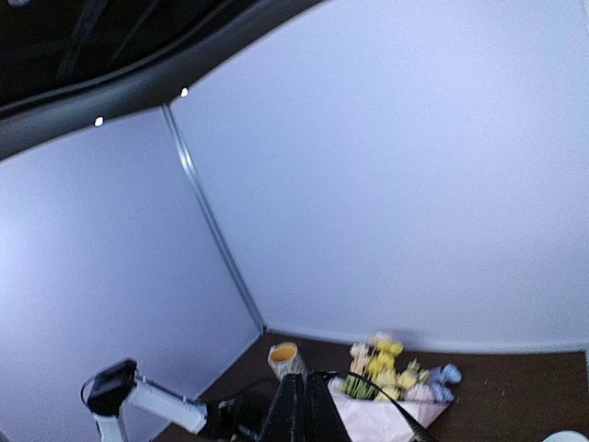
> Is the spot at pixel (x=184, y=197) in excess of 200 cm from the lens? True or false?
False.
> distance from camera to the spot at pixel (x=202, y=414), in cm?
52.8
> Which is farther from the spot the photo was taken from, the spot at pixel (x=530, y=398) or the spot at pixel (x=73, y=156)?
spot at pixel (x=73, y=156)
